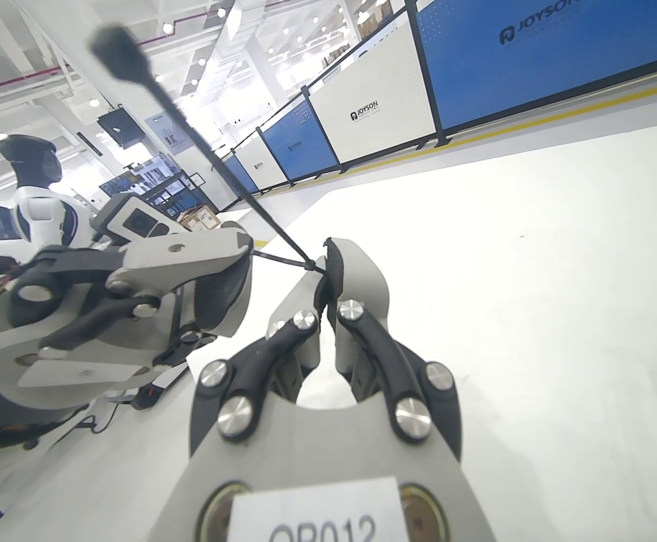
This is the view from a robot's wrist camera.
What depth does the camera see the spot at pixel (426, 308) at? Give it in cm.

Close to 25.3 centimetres.

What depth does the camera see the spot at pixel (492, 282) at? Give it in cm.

Close to 24.0 centimetres.

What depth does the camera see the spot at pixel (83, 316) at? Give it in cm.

Close to 9.1 centimetres.

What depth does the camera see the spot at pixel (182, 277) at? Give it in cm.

Close to 9.9 centimetres.

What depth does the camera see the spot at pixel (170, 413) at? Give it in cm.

Close to 125.8 centimetres.

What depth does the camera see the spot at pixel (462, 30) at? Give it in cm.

Close to 170.6 centimetres.

